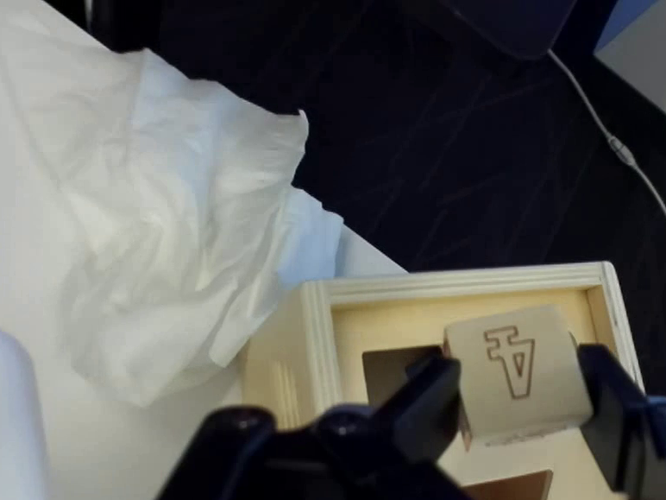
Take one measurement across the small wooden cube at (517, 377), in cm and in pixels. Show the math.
Physical span ≈ 3.2 cm
Edge pixels: (504, 313), (530, 437)
Span in pixels = √((530 - 504)² + (437 - 313)²) = 127 px
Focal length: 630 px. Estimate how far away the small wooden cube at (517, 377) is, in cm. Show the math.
Depth = focal length · physical span / span in pixels = 630 · 3.2 / 127 = 15.9 cm
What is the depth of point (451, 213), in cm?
143.4
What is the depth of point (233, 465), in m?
0.107
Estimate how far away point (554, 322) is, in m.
0.162
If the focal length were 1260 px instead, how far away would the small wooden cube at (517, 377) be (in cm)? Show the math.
Depth = focal length · physical span / span in pixels = 1260 · 3.2 / 127 = 31.7 cm
